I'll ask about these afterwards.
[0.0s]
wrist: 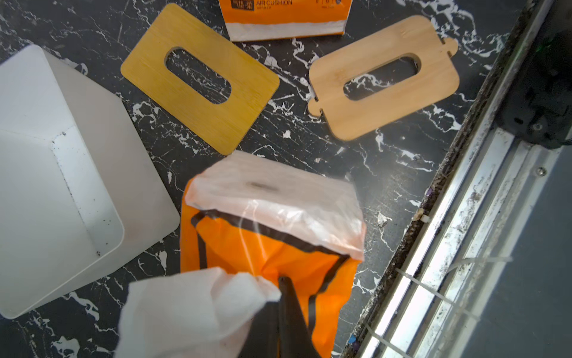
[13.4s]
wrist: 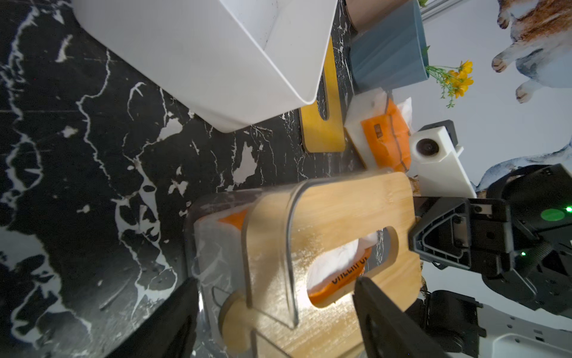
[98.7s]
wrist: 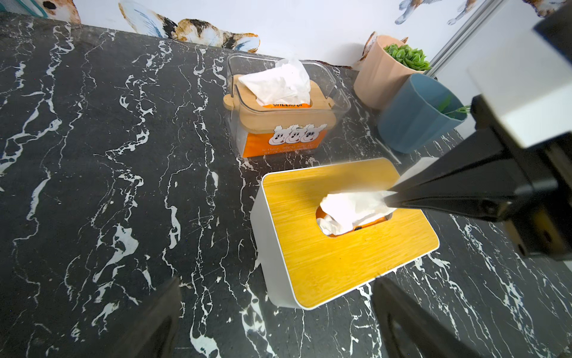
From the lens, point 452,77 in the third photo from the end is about 25.4 centimeters away.
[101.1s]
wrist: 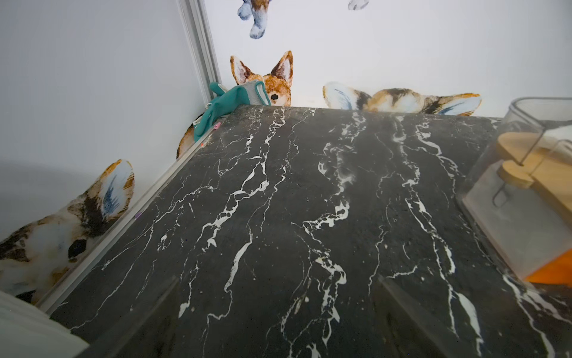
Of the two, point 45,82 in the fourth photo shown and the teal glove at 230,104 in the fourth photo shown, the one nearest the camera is point 45,82 in the fourth photo shown.
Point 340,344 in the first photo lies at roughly 23.3 centimeters from the camera.
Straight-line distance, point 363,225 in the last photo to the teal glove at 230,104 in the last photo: 35.7 centimeters.
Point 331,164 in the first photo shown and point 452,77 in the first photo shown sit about 18.6 centimeters from each other.
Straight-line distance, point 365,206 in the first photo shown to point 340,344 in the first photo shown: 15.3 centimeters.
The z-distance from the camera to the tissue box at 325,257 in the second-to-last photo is 19.4 centimeters.
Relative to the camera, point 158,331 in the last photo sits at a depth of 7.9 centimeters.
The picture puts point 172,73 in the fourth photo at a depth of 34.9 centimeters.
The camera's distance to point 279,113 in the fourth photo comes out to 42.3 centimeters.
